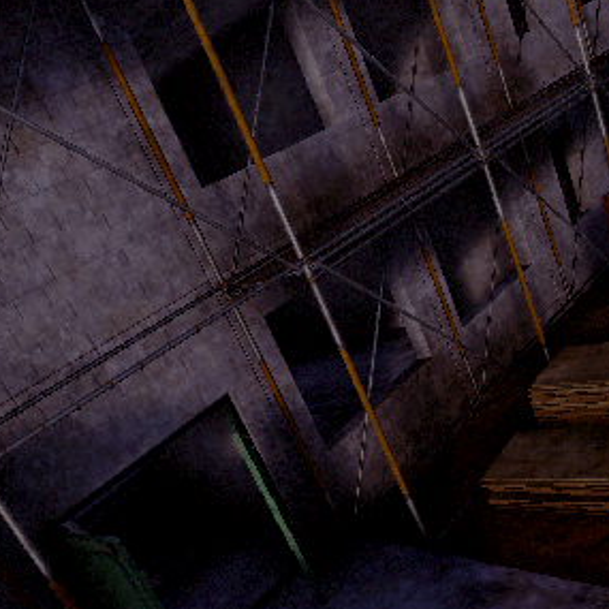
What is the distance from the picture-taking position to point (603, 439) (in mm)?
8571

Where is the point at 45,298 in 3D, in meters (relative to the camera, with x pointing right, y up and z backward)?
(-2.77, 0.02, -7.43)

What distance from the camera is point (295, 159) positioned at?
1028 centimetres

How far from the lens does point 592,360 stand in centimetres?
977

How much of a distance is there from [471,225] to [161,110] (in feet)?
27.8

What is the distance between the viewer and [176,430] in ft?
26.8

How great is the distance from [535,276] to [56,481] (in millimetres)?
10613

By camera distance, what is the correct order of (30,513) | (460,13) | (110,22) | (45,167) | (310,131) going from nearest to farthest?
1. (30,513)
2. (45,167)
3. (110,22)
4. (460,13)
5. (310,131)

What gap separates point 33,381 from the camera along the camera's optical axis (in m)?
7.15

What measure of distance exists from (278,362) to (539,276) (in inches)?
289

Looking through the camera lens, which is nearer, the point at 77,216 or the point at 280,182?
the point at 77,216

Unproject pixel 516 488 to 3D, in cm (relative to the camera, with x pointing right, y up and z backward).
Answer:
(276, -243, -868)

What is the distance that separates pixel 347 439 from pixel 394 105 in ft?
18.2

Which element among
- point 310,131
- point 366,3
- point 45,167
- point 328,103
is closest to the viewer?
point 45,167

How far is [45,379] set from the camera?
7250 millimetres

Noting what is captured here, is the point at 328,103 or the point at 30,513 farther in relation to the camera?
the point at 328,103

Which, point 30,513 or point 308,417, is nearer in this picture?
point 30,513

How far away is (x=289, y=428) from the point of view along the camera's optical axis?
9.38 m

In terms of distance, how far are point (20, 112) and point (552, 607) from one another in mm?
7699

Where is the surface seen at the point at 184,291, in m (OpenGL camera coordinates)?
(-1.49, 0.09, -8.62)

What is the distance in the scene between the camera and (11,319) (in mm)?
7142

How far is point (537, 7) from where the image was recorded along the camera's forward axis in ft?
51.4

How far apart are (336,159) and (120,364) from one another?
4836 mm
